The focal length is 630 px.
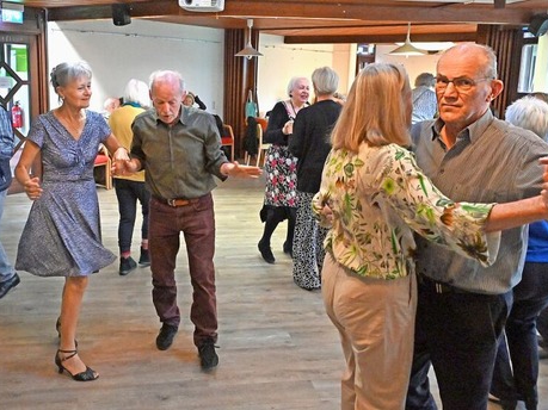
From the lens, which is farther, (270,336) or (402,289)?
(270,336)

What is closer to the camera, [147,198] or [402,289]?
[402,289]

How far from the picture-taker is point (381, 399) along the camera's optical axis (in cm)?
200

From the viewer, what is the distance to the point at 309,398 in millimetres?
2939

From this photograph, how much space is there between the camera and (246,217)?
22.1 ft

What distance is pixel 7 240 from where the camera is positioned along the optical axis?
5.51 meters

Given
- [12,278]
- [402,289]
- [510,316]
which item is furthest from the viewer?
[12,278]

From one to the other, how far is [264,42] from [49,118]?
9.60m

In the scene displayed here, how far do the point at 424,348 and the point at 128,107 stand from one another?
10.6ft

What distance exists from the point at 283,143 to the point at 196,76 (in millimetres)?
6337

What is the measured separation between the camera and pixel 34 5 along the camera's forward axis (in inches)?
295

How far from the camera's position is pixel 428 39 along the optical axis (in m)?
10.9

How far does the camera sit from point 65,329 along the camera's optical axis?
3.00 meters

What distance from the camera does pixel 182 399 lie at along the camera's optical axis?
2871 millimetres

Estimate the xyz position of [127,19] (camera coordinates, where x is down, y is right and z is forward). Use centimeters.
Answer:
(-222, -176, 748)

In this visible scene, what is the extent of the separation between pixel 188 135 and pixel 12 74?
5.44m

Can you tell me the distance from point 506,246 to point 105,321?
260cm

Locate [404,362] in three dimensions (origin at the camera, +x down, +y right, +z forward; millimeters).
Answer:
(486, 398, 1969)

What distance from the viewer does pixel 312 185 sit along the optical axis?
4.34 meters

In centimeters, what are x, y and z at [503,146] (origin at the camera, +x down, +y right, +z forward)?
(-17, 64, 182)

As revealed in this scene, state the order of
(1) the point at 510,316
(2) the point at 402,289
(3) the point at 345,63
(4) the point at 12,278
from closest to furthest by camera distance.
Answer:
(2) the point at 402,289 → (1) the point at 510,316 → (4) the point at 12,278 → (3) the point at 345,63

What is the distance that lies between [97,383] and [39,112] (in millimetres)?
5750
